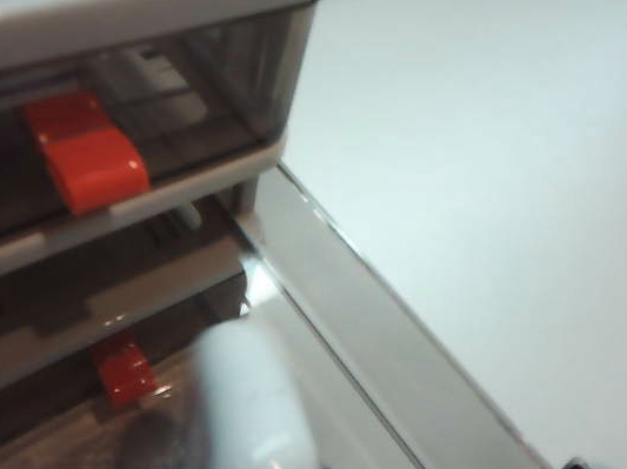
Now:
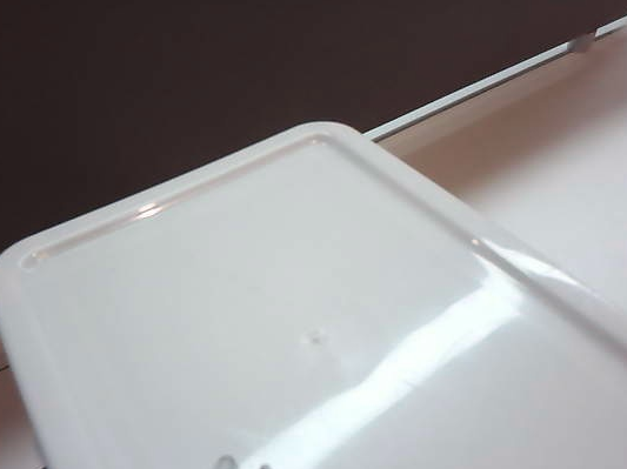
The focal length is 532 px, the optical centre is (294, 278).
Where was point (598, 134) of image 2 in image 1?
out of view
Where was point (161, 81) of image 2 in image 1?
out of view
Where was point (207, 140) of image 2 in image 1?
out of view
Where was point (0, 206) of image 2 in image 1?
out of view
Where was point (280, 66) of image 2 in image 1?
out of view
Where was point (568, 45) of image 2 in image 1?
out of view
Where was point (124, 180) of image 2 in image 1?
out of view
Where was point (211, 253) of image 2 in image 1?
out of view
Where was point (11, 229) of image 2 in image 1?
out of view
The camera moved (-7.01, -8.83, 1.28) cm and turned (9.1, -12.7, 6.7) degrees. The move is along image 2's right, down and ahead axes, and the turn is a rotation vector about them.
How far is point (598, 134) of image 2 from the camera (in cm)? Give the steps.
In image 1: out of view, so can't triangulate
Depth: about 45.5 cm
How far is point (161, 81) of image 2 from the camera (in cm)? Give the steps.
In image 1: out of view, so can't triangulate
Depth: about 29.2 cm
